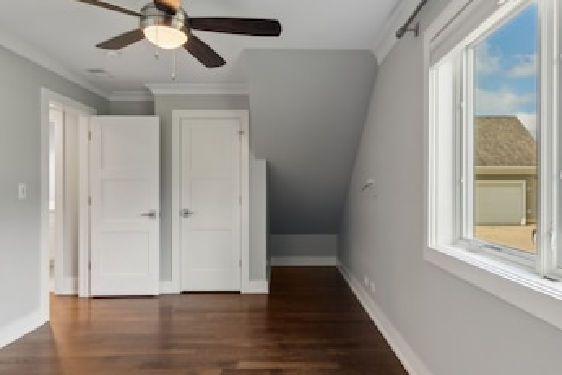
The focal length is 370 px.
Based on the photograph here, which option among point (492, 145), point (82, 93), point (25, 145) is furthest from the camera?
point (82, 93)

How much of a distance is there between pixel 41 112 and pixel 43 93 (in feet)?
0.56

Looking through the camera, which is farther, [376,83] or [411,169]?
[376,83]

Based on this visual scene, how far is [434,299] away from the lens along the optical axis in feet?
6.67

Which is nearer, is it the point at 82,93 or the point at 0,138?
the point at 0,138

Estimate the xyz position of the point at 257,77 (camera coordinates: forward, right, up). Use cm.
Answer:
(337, -22, 97)

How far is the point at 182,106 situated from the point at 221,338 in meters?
2.51

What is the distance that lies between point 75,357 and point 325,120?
115 inches

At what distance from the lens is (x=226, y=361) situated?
8.19ft

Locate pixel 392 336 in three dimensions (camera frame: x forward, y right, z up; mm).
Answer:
(2718, 807, -1103)

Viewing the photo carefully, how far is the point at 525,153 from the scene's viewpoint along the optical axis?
1.54 metres

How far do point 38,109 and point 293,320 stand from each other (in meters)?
2.88

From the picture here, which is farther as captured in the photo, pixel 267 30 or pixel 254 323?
pixel 254 323

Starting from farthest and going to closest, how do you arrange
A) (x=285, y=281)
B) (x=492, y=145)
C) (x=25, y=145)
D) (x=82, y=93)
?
(x=285, y=281), (x=82, y=93), (x=25, y=145), (x=492, y=145)

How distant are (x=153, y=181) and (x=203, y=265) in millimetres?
1104

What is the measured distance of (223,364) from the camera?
2.45 meters

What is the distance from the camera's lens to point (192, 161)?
4.20 metres

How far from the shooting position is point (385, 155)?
300cm

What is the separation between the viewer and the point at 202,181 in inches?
166

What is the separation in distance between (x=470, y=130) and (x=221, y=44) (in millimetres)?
1961

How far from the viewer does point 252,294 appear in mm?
4189

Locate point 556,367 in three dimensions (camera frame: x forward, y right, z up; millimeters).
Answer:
(1133, 830, -549)

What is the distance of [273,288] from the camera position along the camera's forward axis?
14.7 feet
